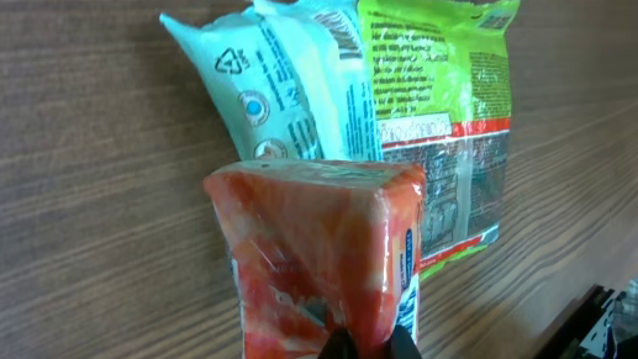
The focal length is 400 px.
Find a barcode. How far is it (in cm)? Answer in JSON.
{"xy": [335, 20], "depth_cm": 16.5}
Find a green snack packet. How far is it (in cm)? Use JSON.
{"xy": [433, 37], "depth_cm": 20.3}
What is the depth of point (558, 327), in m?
0.455
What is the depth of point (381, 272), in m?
0.081
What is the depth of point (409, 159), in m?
0.203
